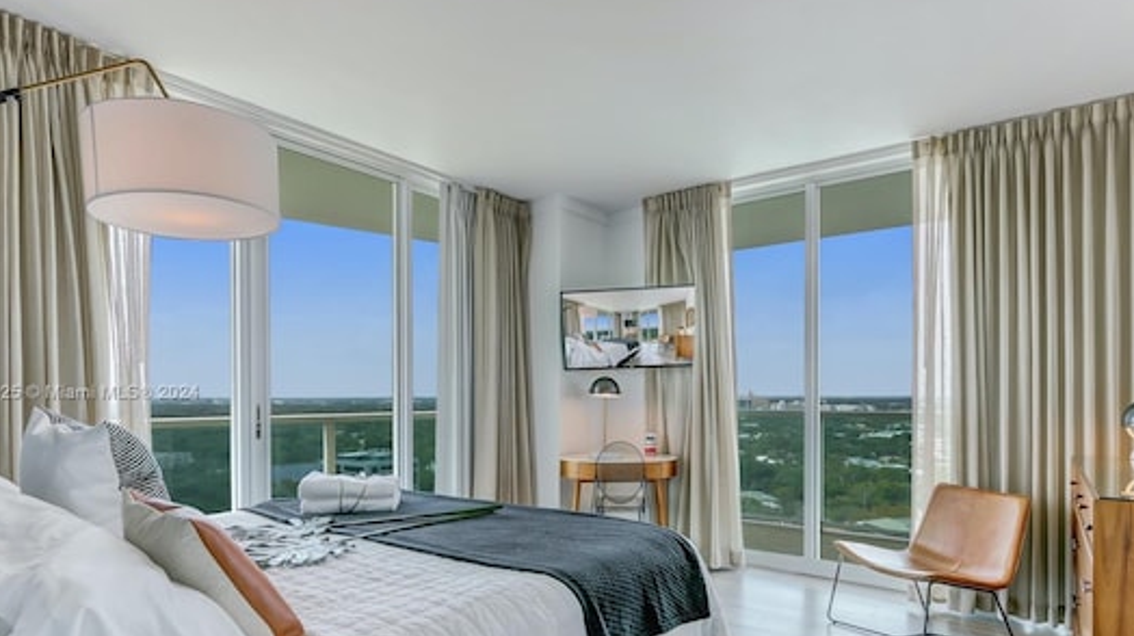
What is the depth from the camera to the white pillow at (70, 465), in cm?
133.2
